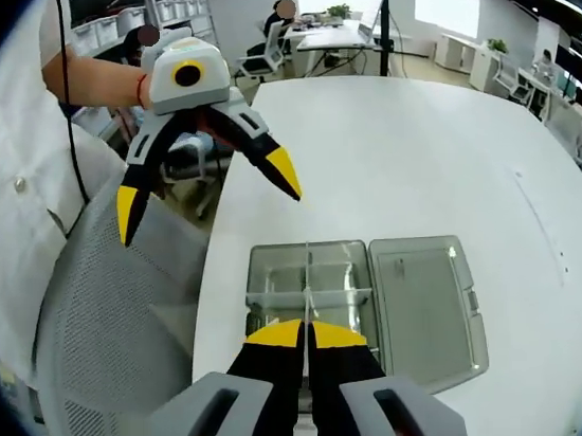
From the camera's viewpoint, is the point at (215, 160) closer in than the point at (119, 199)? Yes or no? no
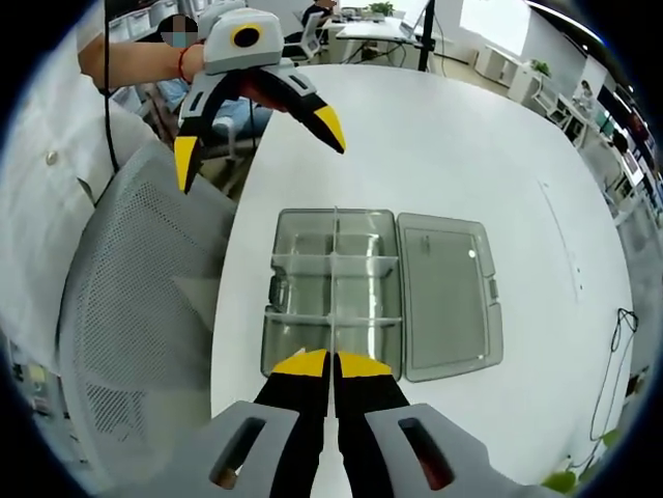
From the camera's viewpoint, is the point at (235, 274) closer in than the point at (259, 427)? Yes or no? no
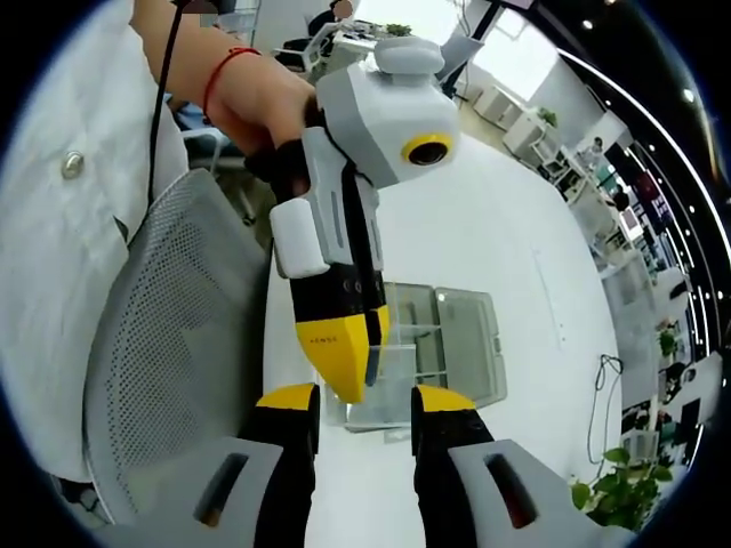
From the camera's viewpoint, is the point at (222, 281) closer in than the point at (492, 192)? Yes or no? yes
